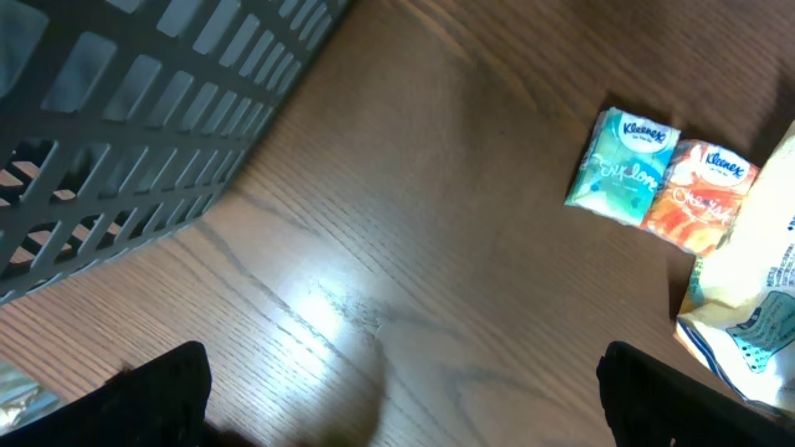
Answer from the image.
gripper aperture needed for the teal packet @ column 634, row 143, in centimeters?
It's about 5.4 cm across.
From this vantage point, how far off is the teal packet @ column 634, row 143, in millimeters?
Estimated at 281 mm.
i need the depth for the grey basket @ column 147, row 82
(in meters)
0.152 m or so.
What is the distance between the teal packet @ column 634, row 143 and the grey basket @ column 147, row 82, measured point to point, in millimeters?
My estimate is 291 mm.
